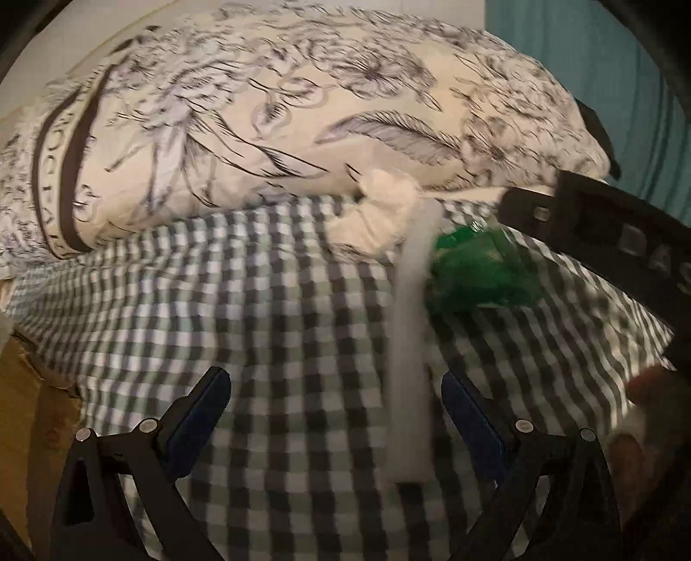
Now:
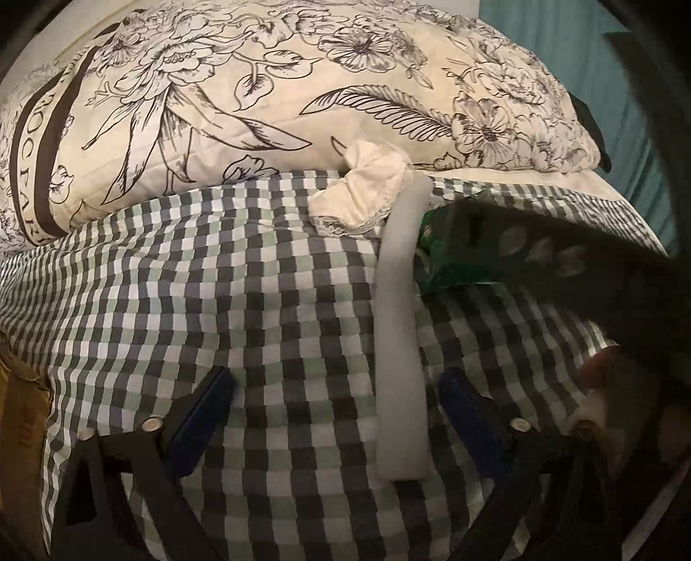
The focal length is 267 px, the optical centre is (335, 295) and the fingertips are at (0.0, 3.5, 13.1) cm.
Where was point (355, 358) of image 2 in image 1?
[367, 374]
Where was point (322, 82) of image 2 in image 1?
[336, 110]
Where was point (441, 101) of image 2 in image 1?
[450, 123]
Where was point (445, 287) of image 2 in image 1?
[452, 310]
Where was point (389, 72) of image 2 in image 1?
[399, 97]
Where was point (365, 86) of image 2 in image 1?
[377, 113]
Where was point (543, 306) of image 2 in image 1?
[545, 325]
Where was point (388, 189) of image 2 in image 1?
[401, 216]
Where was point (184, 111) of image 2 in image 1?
[205, 138]
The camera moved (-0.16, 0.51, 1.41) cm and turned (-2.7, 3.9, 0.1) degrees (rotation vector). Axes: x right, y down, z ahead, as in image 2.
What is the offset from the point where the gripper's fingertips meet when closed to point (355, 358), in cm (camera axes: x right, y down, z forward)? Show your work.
Same point in image 1: (367, 374)
Lens distortion: small
Without the rotation = (367, 374) rotated by (2.7, -3.9, -0.1) degrees = (349, 360)
Shift in x = 349 − 355 = -6 px, too small to triangulate
Estimated depth ≈ 10.8 cm
Right of the camera = (x − centre x) × depth / focal length = (355 − 335) × 10.8 / 267 = 0.8 cm
Down from the camera = (y − centre y) × depth / focal length = (358 − 295) × 10.8 / 267 = 2.5 cm
From the fingertips = (right, down, depth) − fingertips = (0.8, 2.5, 10.8) − (0.0, 3.5, 13.1) = (0.8, -1.0, -2.3) cm
Between the fingers? maybe
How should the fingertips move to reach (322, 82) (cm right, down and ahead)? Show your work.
Same point in image 1: (336, 110)
Lens distortion: too large to triangulate
Estimated depth ≈ 14.8 cm
Right of the camera ≈ -0.9 cm
Down from the camera ≈ -15.6 cm
From the fingertips = (right, down, depth) − fingertips = (-0.9, -15.6, 14.8) − (0.0, 3.5, 13.1) = (-0.9, -19.1, 1.7) cm
Between the fingers? no
